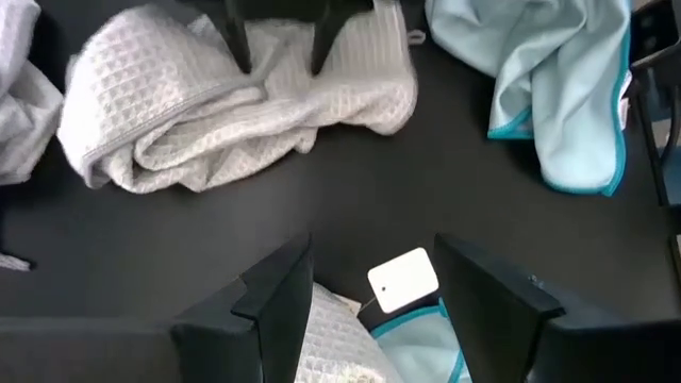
Input: I'd like the distance from the camera to pixel x=238, y=313. I need it in meters.
Output: 0.060 m
Input: I'd like the distance from the camera to pixel x=380, y=96. I need it in meters.
Output: 0.242 m
Input: I'd like the distance from the camera to pixel x=310, y=119. I need it in meters.
Output: 0.237 m
Input: I'd like the distance from the camera to pixel x=463, y=51. I need it in meters.
Output: 0.282 m
